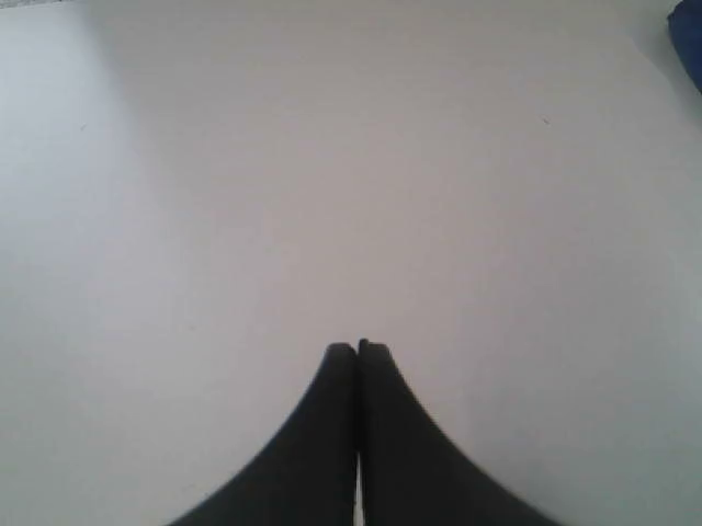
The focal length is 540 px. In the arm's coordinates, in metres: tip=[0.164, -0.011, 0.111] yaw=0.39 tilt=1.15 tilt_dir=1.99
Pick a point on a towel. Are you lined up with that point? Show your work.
Towel: at (691, 39)
Spot straight below the gripper: below the image
Gap right in the image ~ 0.254 m
Gap up in the image ~ 0.345 m
Image right, in the arm's axes = (cos(yaw), sin(yaw)) = (cos(0.39), sin(0.39)) = (0.925, 0.380)
Image up, in the arm's axes = (-sin(yaw), cos(yaw)) = (-0.380, 0.925)
Move = gap right * image right + gap up * image up = 0.254 * (0.925, 0.380) + 0.345 * (-0.380, 0.925) = (0.104, 0.416) m
New position = tip + move = (0.164, -0.011) + (0.104, 0.416) = (0.268, 0.405) m
Length of the move = sqrt(0.104**2 + 0.416**2) = 0.429 m
Lined up (within 0.02 m)? 0.429 >= 0.02, so no
